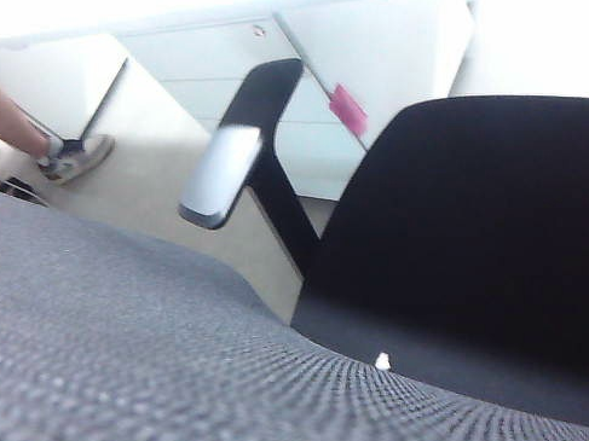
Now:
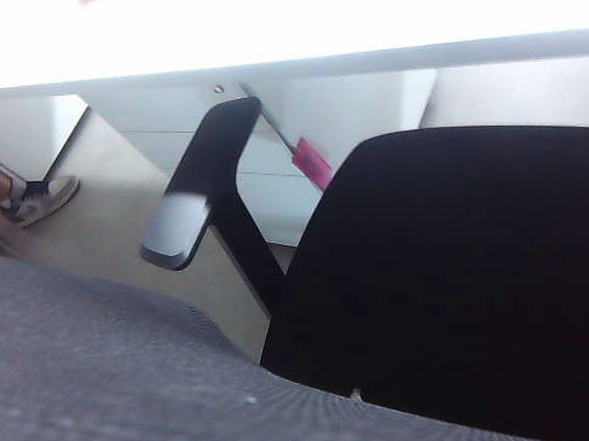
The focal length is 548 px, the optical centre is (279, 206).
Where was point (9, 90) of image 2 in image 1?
[61, 28]
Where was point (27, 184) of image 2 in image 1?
[64, 142]
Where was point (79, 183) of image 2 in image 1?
[113, 142]
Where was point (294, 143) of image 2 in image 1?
[331, 89]
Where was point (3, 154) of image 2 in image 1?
[41, 111]
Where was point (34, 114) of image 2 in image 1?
[71, 73]
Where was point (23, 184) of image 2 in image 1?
[60, 142]
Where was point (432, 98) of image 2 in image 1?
[469, 57]
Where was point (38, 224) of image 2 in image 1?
[74, 181]
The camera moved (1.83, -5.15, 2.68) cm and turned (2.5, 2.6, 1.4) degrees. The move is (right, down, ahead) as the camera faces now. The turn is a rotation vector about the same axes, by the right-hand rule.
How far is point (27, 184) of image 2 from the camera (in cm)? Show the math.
In image 1: (64, 142)
Lens distortion: small
Corrected for the turn = (64, 142) rotated by (-2.5, -2.6, -1.4) degrees = (34, 171)
Disparity in y = 171 - 184 = -13 px
Pixels from centre = 171 - 206 = -35 px
Depth = (focal length * move down - pixels from centre * move ahead) / disparity = (548 * (-5.15) - (-35) * 2.68) / (-13) = (-2822.2 - (-93.8)) / (-13) = -2728.4 / (-13) = 209.9 cm
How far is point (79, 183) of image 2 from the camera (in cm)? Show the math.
In image 1: (113, 142)
Lens distortion: small
Corrected for the turn = (113, 142) rotated by (-2.5, -2.6, -1.4) degrees = (85, 170)
Disparity in y = 170 - 183 = -13 px
Pixels from centre = 170 - 206 = -36 px
Depth = (focal length * move down - pixels from centre * move ahead) / disparity = (548 * (-5.15) - (-36) * 2.68) / (-13) = (-2822.2 - (-96.48)) / (-13) = -2725.72 / (-13) = 209.7 cm
